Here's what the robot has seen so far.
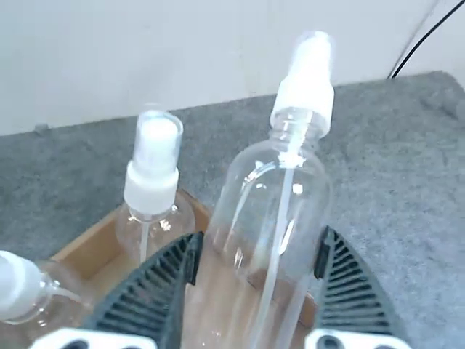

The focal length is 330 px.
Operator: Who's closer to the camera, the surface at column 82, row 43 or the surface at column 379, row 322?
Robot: The surface at column 379, row 322.
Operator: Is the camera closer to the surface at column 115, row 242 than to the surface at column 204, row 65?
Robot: Yes.
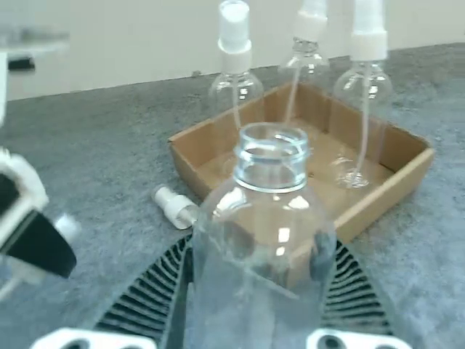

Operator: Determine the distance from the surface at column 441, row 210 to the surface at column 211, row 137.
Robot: 7.8 inches.
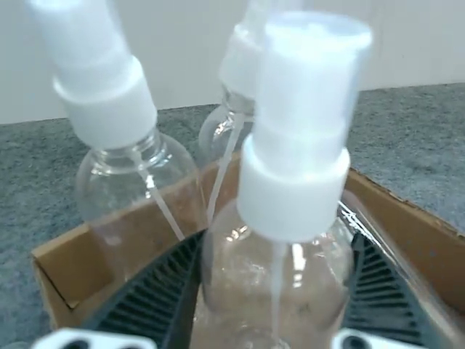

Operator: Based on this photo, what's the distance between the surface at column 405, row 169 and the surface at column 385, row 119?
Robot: 2.7 inches.
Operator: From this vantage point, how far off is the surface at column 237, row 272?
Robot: 3.6 inches.
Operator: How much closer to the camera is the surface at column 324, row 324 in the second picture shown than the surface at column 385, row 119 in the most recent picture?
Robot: 8.1 inches.
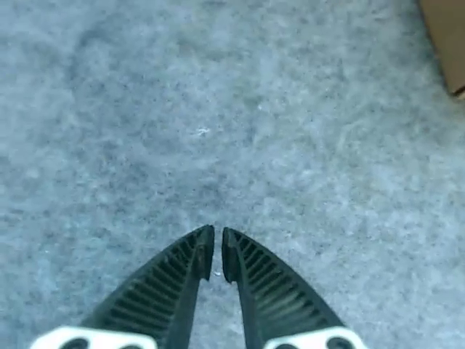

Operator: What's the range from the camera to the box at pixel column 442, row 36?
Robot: 5.7 inches.
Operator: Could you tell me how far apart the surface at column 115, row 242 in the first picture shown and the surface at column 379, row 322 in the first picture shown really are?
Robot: 7.4 inches.
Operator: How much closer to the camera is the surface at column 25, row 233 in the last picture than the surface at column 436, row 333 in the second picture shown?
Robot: 2.3 inches.
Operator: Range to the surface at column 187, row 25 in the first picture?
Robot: 10.8 inches.
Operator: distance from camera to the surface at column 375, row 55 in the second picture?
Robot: 8.3 inches.
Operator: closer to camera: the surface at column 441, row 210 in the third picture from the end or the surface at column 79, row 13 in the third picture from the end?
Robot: The surface at column 441, row 210 in the third picture from the end.
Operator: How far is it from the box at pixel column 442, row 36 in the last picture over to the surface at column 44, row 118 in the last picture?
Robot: 7.0 inches.
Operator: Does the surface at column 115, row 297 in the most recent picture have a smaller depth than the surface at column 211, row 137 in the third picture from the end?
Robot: Yes.
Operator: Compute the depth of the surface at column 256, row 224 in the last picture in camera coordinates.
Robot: 5.5 inches.
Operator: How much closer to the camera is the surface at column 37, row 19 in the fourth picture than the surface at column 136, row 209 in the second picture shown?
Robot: 5.1 inches.
